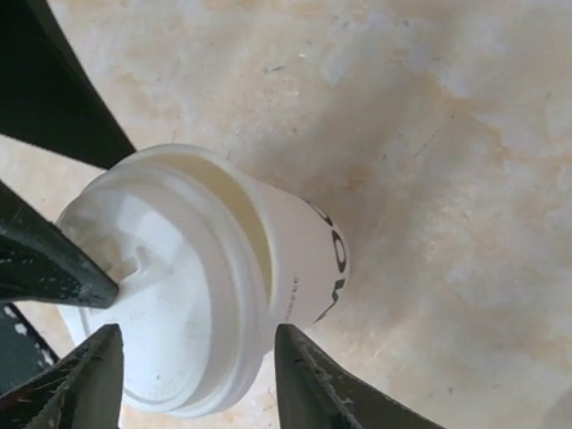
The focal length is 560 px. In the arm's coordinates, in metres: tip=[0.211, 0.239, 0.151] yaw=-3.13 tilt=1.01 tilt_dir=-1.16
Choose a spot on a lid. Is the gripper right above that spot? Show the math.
Lid: at (143, 235)
Where the gripper would land: (237, 329)
Gap right in the picture ≈ -0.031 m
Gap up in the picture ≈ 0.029 m
Picture right, in the arm's axes = (cos(yaw), sin(yaw)) = (cos(-3.13), sin(-3.13)) = (-1.000, -0.012)
Picture up, in the arm's axes = (-sin(yaw), cos(yaw)) = (0.012, -1.000)
Move = gap right × picture right + gap up × picture up = -0.031 × (-1.000, -0.012) + 0.029 × (0.012, -1.000) = (0.031, -0.029) m
Goal = tip + move = (0.211, 0.239) + (0.031, -0.029) = (0.242, 0.210) m
Distance to move = √(0.031² + (-0.029)²) = 0.042 m
Lined up (within 0.02 m)? 0.042 ≥ 0.02, so no
